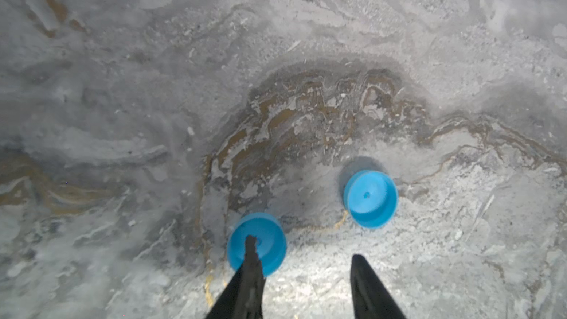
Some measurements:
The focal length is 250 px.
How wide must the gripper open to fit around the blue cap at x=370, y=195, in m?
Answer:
0.026
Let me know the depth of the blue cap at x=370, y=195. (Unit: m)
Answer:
0.123
